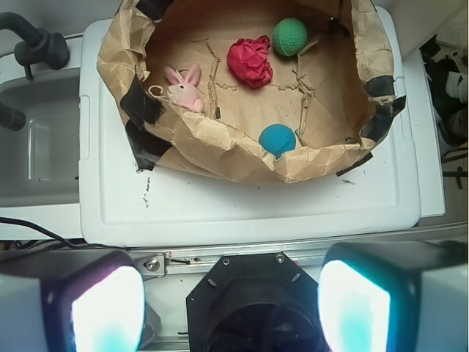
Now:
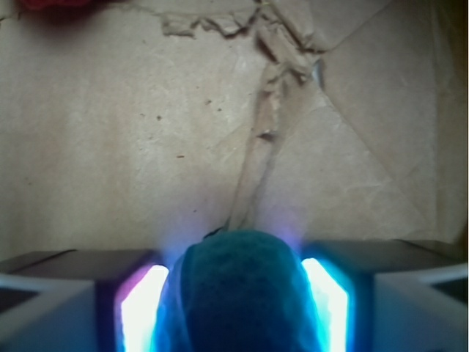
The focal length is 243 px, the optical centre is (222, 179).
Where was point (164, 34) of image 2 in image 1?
[278, 90]
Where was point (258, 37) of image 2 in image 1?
[299, 88]
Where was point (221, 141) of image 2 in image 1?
[294, 111]
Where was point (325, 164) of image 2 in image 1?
[317, 113]
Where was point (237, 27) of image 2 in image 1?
[294, 87]
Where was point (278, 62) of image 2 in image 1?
[304, 93]
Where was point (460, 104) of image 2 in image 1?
[349, 95]
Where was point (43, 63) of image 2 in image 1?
[252, 98]
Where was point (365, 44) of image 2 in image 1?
[323, 86]
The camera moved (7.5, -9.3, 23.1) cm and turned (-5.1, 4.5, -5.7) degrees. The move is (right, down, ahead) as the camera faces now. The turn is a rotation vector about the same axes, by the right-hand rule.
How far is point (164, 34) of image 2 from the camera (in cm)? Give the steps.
In image 1: (278, 90)
Lens distortion: too large to triangulate
Depth ≈ 6.4 cm
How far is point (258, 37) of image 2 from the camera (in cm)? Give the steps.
In image 1: (299, 88)
Lens distortion: small
With the camera's turn undone = (299, 88) rotated by (5.1, -4.5, 5.7) degrees = (291, 72)
Shift in y = 72 - 37 = 35 px
Pixels from centre = 72 - 179 = -107 px
Depth = (focal length · move down - pixels from centre · move ahead) / shift = (243 · (-9.3) - (-107) · 23.1) / 35 = (-2259.9 - (-2471.7)) / 35 = 211.8 / 35 = 6.1 cm
